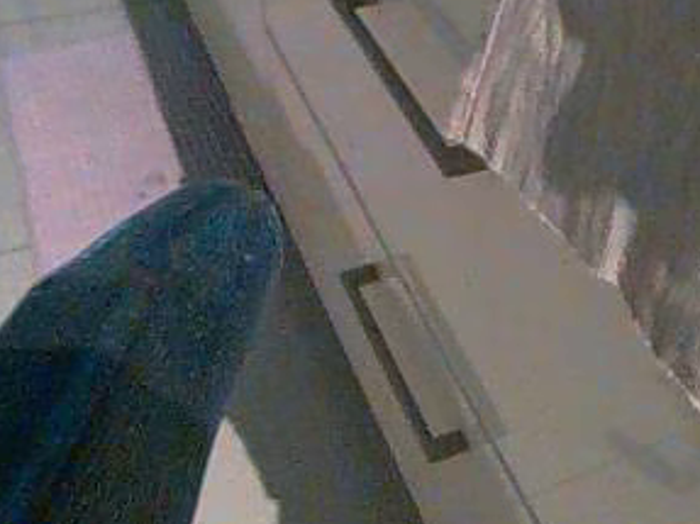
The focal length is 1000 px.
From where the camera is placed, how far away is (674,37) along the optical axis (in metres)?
0.275

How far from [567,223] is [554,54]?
0.195 feet

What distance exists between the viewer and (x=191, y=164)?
1.216 metres

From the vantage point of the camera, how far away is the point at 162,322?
0.259 feet

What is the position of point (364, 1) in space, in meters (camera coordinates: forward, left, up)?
(0.598, -0.009, 0.158)

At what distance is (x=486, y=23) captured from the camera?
36.5 centimetres

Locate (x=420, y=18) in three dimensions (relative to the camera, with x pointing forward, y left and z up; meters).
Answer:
(0.513, -0.037, 0.128)

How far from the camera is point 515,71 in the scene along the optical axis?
0.356 metres

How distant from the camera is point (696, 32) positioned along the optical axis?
0.870 ft

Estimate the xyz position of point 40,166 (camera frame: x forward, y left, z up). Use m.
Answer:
(1.219, 0.358, 0.114)

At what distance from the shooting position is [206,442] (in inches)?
3.56

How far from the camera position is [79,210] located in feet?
3.842

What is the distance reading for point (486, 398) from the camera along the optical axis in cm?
57.9
